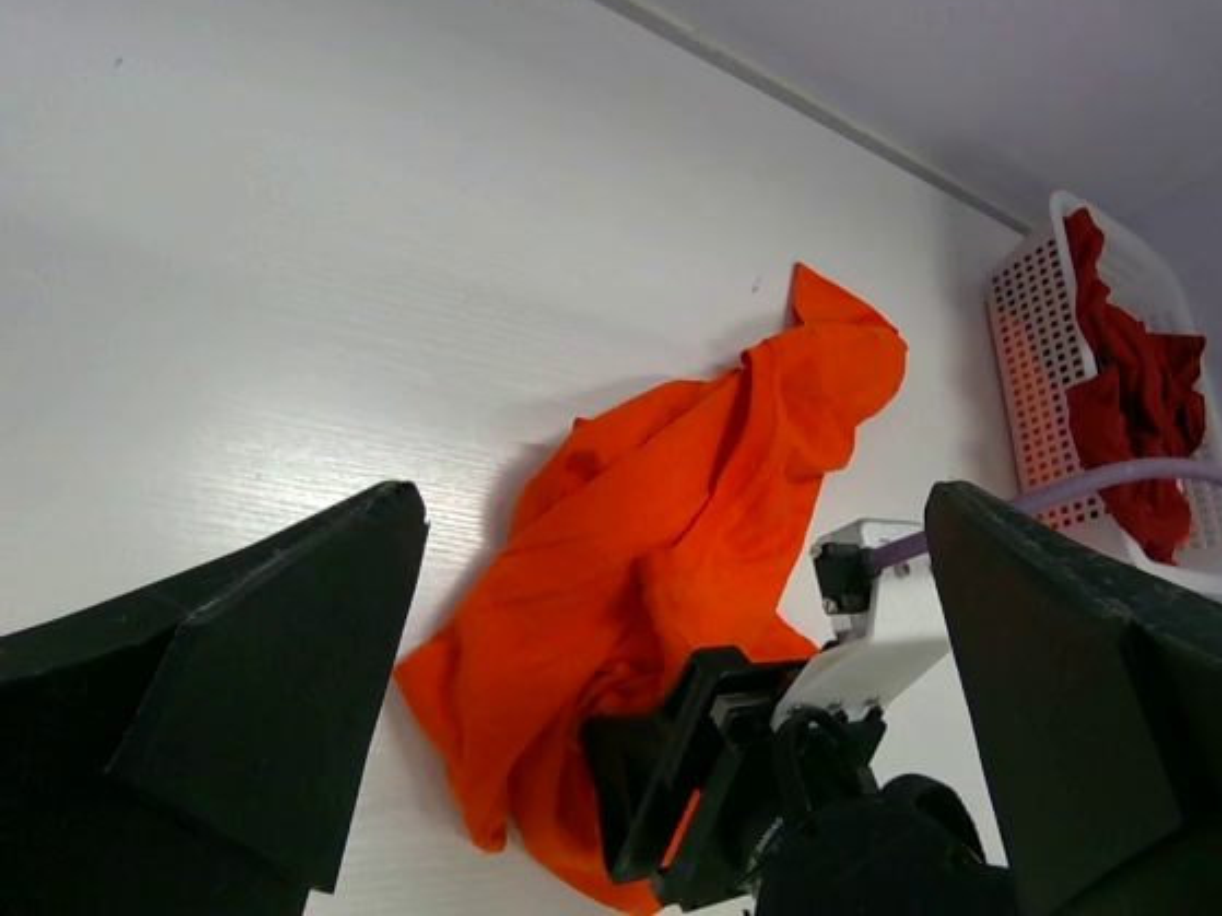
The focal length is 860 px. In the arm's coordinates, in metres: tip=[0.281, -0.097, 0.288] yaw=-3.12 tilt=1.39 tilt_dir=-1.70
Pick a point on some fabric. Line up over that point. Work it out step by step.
Fabric: at (659, 534)
Where the gripper would land: (273, 680)
Offset right in the image ≈ 0.162 m
Offset up in the image ≈ 0.082 m
Image right, in the arm's axes = (cos(yaw), sin(yaw)) = (cos(-3.12), sin(-3.12)) = (-1.000, -0.022)
Image up, in the arm's axes = (-sin(yaw), cos(yaw)) = (0.022, -1.000)
Move = offset right * image right + offset up * image up = 0.162 * (-1.000, -0.022) + 0.082 * (0.022, -1.000) = (-0.160, -0.086) m
Target = tip + move = (0.281, -0.097) + (-0.160, -0.086) = (0.121, -0.183) m
Length of the move = sqrt((-0.160)^2 + (-0.086)^2) = 0.182 m
Lined up before the move (within 0.02 m)? 0.182 >= 0.02, so no
